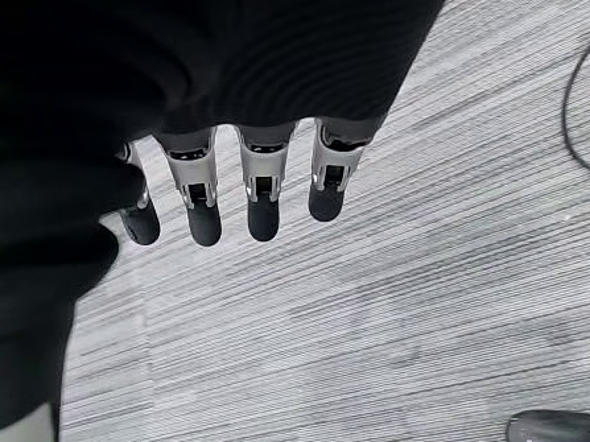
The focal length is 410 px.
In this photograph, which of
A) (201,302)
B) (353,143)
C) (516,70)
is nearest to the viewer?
(353,143)

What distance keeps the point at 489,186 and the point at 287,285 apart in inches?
14.40

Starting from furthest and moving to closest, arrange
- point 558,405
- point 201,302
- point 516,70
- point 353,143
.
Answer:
1. point 201,302
2. point 516,70
3. point 558,405
4. point 353,143

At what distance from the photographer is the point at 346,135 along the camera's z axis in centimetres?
12.9

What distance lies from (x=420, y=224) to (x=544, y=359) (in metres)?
0.250

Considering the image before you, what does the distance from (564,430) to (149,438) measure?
778mm

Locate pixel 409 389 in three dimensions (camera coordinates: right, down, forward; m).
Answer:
(0.177, 0.263, 0.642)

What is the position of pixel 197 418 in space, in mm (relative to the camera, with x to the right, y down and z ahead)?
(-202, 412, 819)

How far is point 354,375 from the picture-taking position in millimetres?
686

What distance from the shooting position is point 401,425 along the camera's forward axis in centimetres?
63.7

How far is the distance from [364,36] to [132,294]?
102.3cm

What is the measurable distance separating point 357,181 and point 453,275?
22.4 centimetres

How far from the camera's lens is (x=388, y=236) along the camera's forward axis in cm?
70.6

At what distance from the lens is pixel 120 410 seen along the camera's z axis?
3.071ft

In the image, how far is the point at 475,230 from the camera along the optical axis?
651mm

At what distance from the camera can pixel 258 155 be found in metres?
0.148

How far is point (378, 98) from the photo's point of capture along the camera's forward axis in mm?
102

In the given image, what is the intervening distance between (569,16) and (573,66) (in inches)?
3.07

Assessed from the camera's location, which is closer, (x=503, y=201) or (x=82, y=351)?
(x=503, y=201)

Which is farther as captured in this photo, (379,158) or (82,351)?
(82,351)

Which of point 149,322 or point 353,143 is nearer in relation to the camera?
point 353,143

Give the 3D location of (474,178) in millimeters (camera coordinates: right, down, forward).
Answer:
(269, -61, 669)

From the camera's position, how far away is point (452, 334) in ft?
2.078
